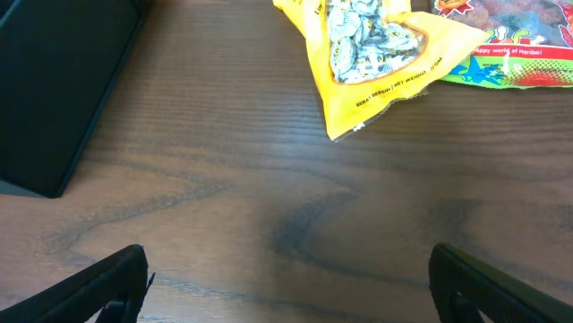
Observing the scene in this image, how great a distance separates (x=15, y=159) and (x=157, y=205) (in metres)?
0.08

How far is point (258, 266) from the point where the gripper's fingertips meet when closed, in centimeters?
7.8

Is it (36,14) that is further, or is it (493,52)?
(493,52)

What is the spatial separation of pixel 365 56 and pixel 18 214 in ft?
0.81

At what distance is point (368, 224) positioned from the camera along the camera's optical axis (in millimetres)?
175

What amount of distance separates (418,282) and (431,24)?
0.16 meters

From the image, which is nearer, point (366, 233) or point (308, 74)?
point (366, 233)

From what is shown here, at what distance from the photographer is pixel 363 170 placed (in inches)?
7.48

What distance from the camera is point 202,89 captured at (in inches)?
8.84

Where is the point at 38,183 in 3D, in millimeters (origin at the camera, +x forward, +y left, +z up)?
(175, 150, -14)

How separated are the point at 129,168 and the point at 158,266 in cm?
7.1

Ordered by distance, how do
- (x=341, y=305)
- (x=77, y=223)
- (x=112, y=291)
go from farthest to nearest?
1. (x=77, y=223)
2. (x=341, y=305)
3. (x=112, y=291)

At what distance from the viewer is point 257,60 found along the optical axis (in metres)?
0.23

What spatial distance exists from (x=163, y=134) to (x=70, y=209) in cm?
7.6

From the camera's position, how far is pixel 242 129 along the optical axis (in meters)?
0.21

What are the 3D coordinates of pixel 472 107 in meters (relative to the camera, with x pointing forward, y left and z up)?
(0.208, -0.136, 0.038)

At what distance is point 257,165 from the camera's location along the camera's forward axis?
194 mm

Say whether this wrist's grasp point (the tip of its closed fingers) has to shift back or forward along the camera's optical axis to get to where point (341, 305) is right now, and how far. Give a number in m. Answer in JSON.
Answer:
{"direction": "forward", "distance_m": 0.062}

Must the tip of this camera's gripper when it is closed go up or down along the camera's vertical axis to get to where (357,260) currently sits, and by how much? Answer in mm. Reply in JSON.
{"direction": "down", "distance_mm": 23}

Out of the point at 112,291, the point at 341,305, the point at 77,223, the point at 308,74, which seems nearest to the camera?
the point at 112,291

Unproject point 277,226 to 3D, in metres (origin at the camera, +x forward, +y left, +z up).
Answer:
(0.177, 0.004, -0.040)

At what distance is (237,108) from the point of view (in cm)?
21.6

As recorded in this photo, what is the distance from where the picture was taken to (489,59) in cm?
20.2

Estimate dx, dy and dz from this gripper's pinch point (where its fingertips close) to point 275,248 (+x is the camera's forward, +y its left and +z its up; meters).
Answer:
(0.076, 0.005, -0.017)

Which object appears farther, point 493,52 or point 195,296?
point 493,52

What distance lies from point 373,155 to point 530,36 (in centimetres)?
14.1

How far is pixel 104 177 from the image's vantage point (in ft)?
0.64
